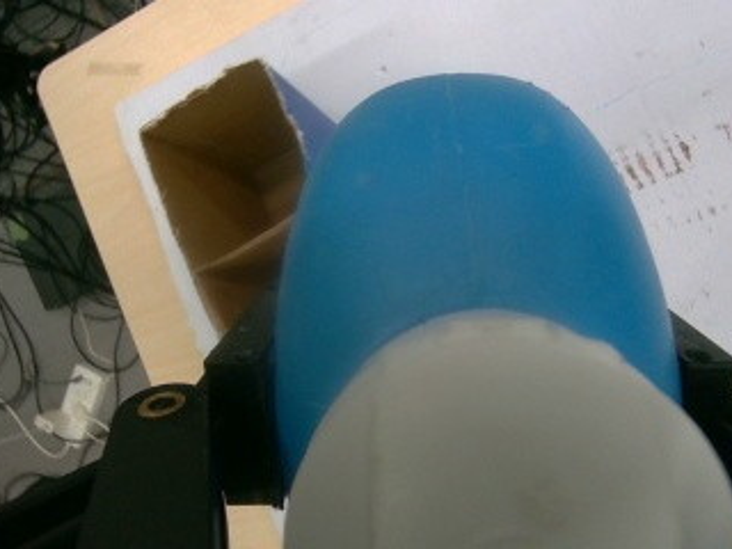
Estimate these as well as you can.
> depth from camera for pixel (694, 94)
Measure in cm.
38.5 cm
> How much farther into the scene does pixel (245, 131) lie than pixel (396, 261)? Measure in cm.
31.9 cm
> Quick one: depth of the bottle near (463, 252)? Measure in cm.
7.8 cm
